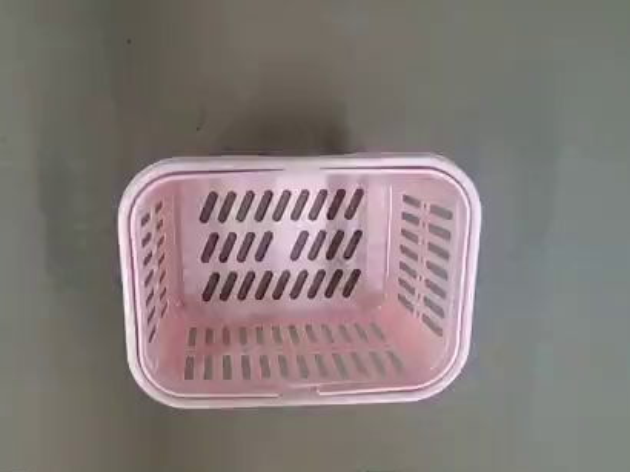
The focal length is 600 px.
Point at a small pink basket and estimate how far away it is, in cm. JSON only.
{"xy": [286, 280], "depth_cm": 61.7}
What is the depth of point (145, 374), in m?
0.47
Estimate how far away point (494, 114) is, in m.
0.57
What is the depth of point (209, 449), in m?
0.67
